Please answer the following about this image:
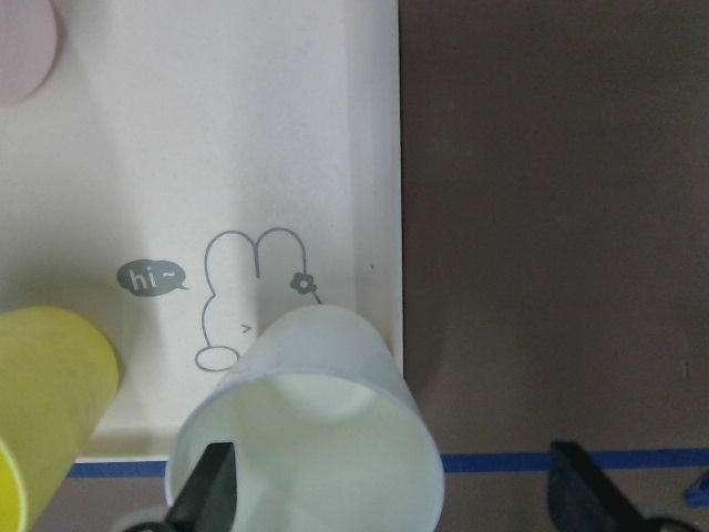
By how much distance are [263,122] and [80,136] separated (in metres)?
0.071

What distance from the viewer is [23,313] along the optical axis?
199 millimetres

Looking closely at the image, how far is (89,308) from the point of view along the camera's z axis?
0.216 metres

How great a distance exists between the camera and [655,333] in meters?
0.222

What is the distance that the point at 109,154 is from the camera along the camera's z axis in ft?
0.655

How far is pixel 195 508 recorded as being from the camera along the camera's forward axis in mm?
112

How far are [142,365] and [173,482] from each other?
91 mm

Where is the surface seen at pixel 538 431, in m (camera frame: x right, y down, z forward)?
(0.083, 0.075, 0.234)

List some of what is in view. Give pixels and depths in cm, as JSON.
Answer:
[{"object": "white cup", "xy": [317, 426], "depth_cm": 22.9}, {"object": "cream tray", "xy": [310, 133], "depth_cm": 19.8}]

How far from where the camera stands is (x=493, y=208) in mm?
208

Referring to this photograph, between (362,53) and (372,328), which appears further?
(372,328)

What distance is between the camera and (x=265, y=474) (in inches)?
7.41

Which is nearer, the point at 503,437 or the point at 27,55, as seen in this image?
the point at 27,55

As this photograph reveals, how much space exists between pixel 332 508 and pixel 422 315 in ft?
0.274

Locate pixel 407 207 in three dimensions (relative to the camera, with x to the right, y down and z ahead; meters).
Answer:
(0.020, -0.024, 0.208)

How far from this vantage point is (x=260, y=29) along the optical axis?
0.188 metres

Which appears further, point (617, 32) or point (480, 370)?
point (480, 370)

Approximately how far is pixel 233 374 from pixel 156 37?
12.7cm
